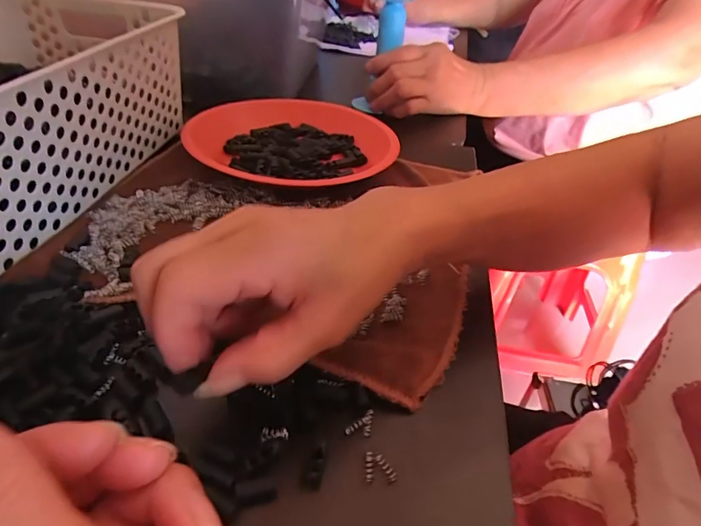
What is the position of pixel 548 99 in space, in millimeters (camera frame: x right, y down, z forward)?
(252, -207, 581)

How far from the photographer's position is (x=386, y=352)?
0.268 meters

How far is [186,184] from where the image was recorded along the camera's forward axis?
1.288 ft

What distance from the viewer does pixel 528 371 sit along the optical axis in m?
1.094

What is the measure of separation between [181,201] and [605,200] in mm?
311

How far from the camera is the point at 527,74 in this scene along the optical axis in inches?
22.60

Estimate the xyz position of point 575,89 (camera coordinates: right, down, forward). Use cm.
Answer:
(28.2, -21.7, 57.2)

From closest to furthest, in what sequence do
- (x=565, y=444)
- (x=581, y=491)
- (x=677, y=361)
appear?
(x=677, y=361)
(x=581, y=491)
(x=565, y=444)

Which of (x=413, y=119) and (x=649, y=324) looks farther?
(x=649, y=324)

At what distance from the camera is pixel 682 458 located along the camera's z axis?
0.180 m

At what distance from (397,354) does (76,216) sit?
264 millimetres

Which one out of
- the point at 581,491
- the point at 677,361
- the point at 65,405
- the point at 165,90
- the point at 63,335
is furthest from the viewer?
the point at 165,90

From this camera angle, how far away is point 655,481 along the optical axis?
19.2cm

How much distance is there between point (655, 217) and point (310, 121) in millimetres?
335

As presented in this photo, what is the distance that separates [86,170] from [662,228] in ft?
1.368

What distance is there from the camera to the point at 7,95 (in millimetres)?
265

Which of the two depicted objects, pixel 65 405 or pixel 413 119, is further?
pixel 413 119

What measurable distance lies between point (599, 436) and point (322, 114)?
39.2 centimetres

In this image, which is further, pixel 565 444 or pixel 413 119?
pixel 413 119

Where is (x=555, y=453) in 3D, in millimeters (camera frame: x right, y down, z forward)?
(152, 141, 339)

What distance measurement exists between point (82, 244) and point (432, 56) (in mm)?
434

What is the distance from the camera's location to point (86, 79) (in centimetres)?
32.6

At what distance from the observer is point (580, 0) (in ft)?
2.640
